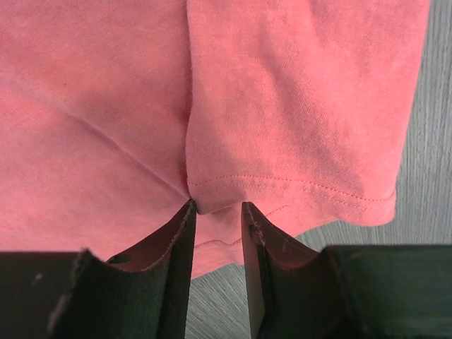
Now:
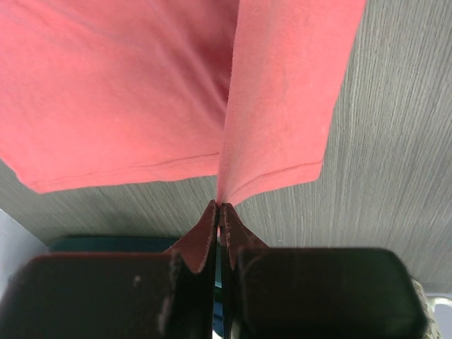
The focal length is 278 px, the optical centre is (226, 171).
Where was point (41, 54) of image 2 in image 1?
out of view
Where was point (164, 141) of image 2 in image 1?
hidden
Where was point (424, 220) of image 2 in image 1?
out of view
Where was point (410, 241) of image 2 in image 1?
out of view
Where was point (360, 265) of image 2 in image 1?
on the gripper
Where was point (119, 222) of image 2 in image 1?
out of view
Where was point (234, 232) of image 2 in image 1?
on the gripper
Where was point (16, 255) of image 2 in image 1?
out of view
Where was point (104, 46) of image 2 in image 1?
out of view
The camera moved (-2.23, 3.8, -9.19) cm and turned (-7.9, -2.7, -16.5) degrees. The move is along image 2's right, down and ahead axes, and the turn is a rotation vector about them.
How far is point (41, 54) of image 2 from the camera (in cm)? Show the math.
Same point in image 1: out of view, so can't triangulate
Depth by eye ≈ 22.5 cm
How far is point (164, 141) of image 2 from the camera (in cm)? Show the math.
Same point in image 1: hidden, so can't triangulate
Depth by eye ≈ 27.8 cm
